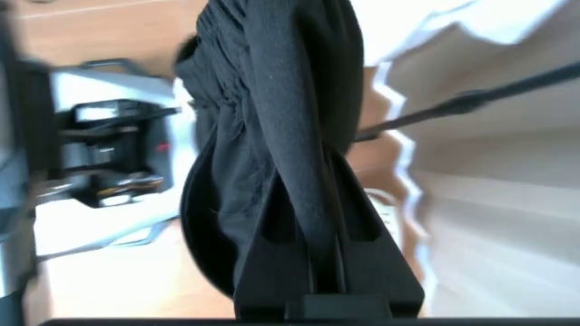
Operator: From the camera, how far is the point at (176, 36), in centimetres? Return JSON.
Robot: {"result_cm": 110.4}
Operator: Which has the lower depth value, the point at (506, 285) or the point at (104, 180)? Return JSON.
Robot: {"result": "point at (506, 285)"}
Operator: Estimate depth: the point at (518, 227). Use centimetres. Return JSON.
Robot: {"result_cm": 73.7}
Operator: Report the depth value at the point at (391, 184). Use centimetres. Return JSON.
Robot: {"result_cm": 122.2}
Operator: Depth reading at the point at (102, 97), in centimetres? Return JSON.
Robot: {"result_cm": 95.4}
